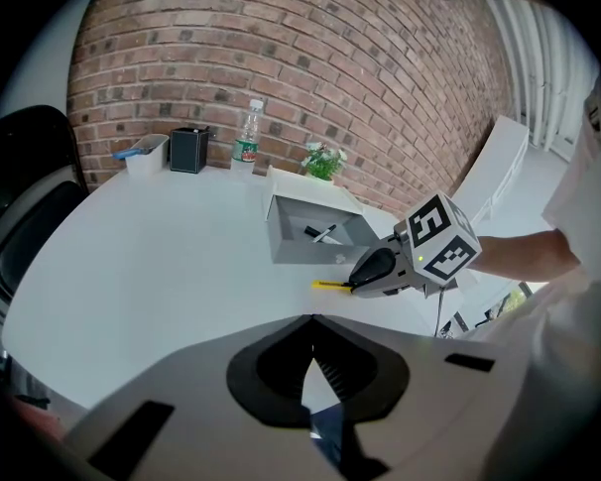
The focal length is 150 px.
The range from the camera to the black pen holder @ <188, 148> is 12.5 in.
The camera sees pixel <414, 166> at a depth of 25.4 in.
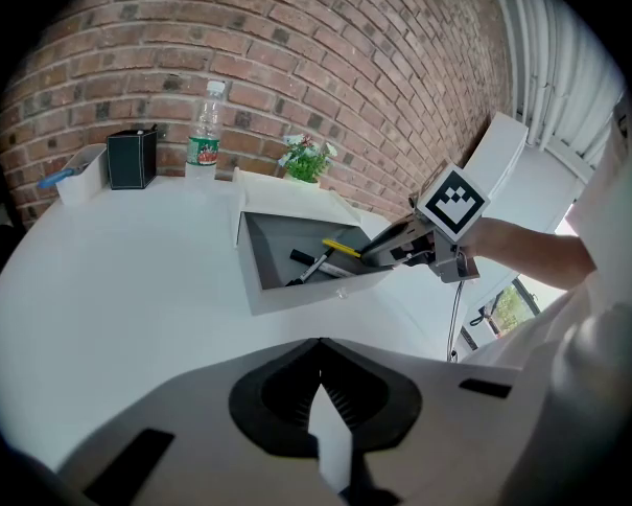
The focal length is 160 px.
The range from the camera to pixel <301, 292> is 6.5 in.
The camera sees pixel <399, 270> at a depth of 16.4 in.
